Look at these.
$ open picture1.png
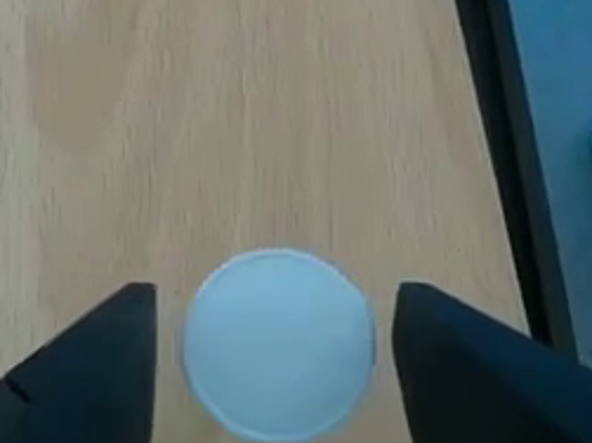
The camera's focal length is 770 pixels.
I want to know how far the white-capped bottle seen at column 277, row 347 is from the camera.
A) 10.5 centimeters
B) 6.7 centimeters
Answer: A)
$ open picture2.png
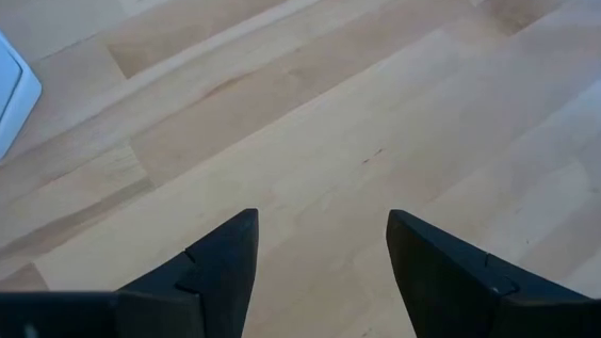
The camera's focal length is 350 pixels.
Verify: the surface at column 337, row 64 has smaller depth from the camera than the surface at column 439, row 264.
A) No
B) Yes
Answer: A)
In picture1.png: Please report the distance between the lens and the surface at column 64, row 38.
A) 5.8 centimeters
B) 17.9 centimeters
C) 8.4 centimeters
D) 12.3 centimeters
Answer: B)
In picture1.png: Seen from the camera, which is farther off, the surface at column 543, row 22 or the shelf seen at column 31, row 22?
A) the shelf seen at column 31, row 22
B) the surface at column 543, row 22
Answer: B)
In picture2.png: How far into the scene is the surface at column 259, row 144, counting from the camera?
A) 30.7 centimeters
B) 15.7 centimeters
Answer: A)
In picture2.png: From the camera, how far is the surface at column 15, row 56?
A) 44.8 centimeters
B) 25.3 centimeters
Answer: B)
